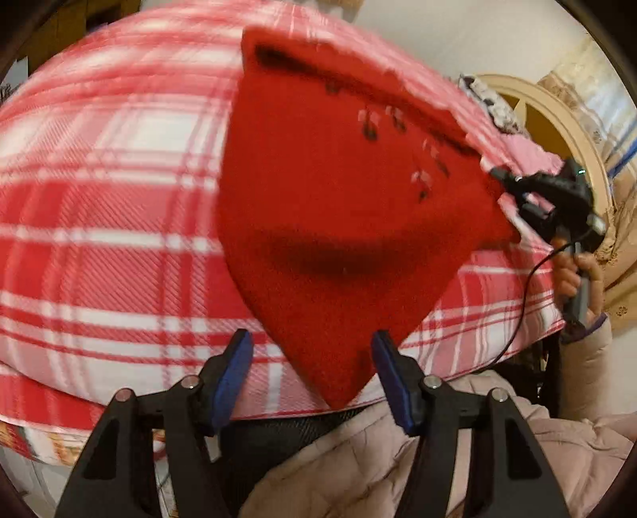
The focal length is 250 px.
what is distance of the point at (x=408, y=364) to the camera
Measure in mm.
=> approximately 86 millimeters
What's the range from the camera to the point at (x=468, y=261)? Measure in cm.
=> approximately 19.8 centimeters
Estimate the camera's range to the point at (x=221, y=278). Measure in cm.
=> approximately 11.4 centimeters
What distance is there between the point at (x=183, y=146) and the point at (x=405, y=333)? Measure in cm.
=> approximately 18.4 centimeters
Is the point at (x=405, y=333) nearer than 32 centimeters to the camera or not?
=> yes
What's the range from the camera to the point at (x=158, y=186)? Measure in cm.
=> approximately 10.9 centimeters
